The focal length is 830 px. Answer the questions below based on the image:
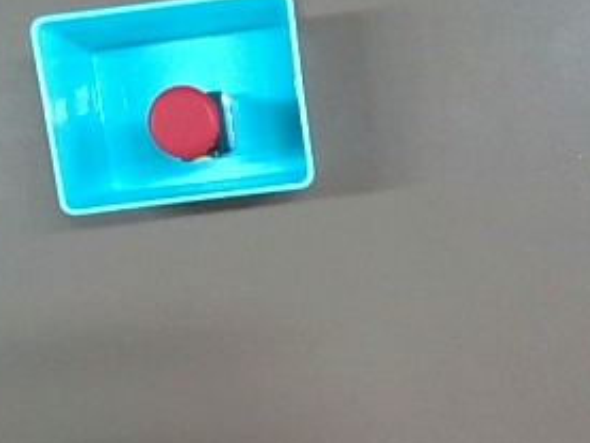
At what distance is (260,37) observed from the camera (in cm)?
52.3

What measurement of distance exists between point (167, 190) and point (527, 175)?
224 mm

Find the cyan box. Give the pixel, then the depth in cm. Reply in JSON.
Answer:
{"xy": [173, 5], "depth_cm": 45.6}

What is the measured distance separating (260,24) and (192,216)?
0.126 m

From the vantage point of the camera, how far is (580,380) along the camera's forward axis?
52.2 centimetres

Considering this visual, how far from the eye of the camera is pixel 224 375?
0.543 metres

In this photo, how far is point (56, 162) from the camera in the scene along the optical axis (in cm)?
47.1

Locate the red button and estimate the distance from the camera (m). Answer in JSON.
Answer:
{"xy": [182, 122], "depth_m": 0.454}

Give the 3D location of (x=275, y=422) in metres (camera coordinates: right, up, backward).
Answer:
(-0.013, -0.134, -0.542)

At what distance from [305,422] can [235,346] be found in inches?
2.72

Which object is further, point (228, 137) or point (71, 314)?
point (71, 314)

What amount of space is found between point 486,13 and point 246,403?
0.955 ft

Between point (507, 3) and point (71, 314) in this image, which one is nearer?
point (507, 3)

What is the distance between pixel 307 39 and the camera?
52.2 centimetres

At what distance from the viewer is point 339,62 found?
52.1 centimetres

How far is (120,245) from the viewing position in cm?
54.3

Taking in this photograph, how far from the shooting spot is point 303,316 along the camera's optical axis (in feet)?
1.756

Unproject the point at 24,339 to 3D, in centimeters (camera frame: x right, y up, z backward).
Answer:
(-17.8, -7.9, -55.4)
